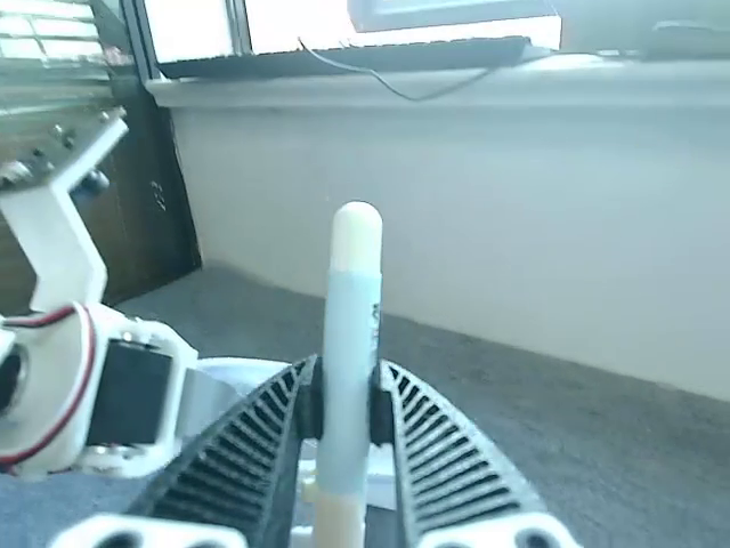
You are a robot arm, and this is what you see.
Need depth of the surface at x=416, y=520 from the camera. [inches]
3.2 inches
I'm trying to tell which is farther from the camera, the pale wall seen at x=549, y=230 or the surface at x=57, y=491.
the pale wall seen at x=549, y=230
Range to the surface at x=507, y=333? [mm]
559 millimeters
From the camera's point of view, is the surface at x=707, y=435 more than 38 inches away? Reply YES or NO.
NO
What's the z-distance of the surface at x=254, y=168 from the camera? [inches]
26.6 inches
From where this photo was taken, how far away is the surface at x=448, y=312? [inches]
23.2 inches
